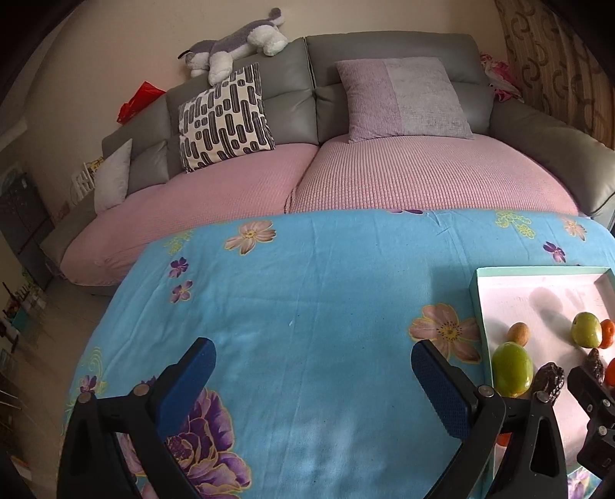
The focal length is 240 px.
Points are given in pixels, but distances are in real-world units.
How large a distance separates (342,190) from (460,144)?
16.41 inches

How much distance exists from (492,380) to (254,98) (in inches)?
38.82

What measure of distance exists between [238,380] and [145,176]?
1.292m

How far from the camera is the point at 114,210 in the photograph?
2.905 ft

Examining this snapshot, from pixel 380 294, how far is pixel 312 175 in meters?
0.392

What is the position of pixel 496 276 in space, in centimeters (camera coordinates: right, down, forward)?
(20.4, 0.6, 20.3)

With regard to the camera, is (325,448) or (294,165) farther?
(294,165)

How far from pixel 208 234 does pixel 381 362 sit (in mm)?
360

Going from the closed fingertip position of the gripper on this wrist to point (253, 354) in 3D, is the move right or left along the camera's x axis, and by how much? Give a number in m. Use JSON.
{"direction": "left", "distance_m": 0.060}

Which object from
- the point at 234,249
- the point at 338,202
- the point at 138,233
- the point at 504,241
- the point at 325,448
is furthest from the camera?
the point at 138,233

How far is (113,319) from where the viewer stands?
0.969ft

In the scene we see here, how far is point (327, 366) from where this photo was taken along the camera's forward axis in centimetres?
20.6

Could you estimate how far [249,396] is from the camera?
0.643 feet

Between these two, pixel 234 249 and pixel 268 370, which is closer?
pixel 268 370

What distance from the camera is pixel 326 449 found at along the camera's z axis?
151 millimetres

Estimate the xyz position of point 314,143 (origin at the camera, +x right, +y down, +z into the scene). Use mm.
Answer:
(10, -509, 843)

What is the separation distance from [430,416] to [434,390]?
0.359 ft

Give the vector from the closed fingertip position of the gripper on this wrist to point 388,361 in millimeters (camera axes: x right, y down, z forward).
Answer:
(71, 49, 66)

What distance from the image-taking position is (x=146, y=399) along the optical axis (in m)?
0.057

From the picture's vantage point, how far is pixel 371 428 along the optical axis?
0.157 meters

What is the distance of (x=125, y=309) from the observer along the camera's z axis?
1.011 ft

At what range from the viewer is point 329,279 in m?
0.279

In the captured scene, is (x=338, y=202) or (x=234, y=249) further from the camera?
(x=338, y=202)

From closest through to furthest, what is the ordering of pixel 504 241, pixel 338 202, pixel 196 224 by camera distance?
pixel 504 241
pixel 338 202
pixel 196 224

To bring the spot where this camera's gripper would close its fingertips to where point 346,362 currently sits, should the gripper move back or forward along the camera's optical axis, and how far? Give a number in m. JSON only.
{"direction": "forward", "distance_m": 0.076}

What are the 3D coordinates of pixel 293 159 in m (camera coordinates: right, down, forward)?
(-0.056, -0.354, 0.686)

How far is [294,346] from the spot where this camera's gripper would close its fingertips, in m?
0.108
